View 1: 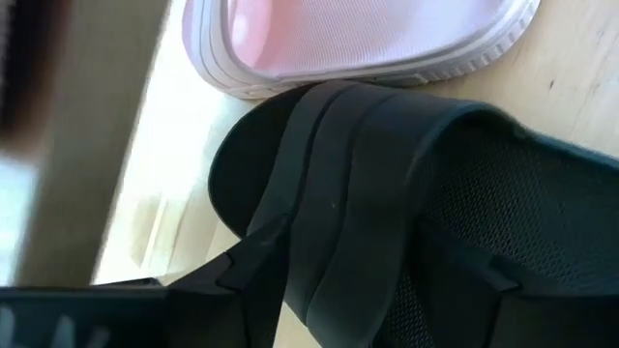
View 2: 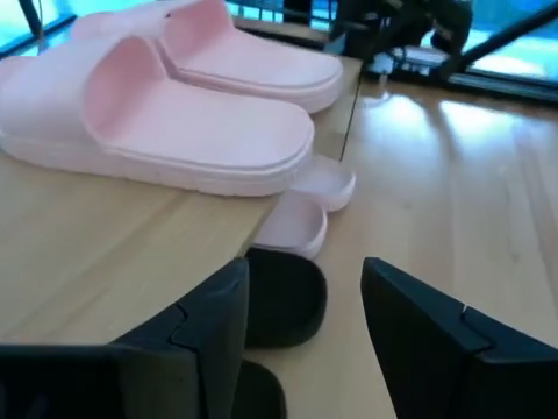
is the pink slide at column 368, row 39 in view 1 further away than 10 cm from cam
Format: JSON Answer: {"answer": true}
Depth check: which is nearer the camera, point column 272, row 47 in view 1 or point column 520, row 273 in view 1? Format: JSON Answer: {"answer": "point column 520, row 273 in view 1"}
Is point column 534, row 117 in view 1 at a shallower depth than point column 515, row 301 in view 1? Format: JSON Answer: {"answer": false}
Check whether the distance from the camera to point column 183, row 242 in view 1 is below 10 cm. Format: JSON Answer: {"answer": false}
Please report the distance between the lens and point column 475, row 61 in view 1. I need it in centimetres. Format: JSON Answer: {"answer_cm": 14.7}
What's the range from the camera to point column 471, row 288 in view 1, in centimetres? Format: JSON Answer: {"answer_cm": 6.4}
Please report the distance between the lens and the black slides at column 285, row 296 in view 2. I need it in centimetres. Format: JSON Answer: {"answer_cm": 32.5}
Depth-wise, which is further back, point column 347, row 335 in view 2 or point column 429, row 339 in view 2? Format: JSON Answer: {"answer": "point column 347, row 335 in view 2"}
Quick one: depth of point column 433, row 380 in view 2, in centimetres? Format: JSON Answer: {"answer_cm": 7.0}
